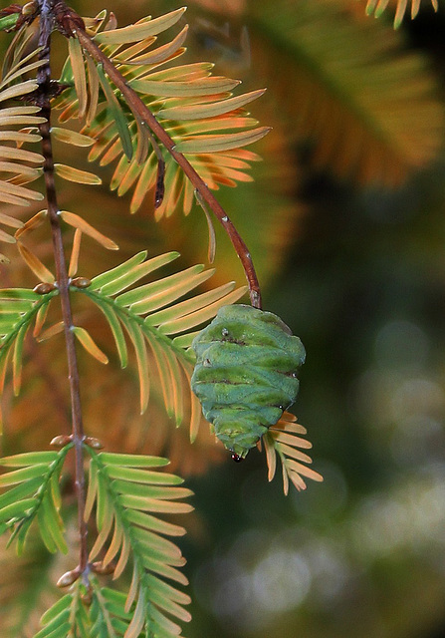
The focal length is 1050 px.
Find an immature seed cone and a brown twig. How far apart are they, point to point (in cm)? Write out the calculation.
Immature seed cone: at (245, 374), depth ~ 13.9 cm
Brown twig: at (171, 151), depth ~ 14.0 cm
Gap in the image plane ~ 3.1 cm
Depth gap = 14.0 - 13.9 = 0.1 cm
Total distance = sqrt(gap in the image plane**2 + depth gap**2) = sqrt(3.1**2 + 0.1**2) = 3.1 cm
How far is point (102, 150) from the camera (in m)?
0.163
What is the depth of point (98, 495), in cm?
15.5
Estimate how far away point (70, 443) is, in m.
0.152
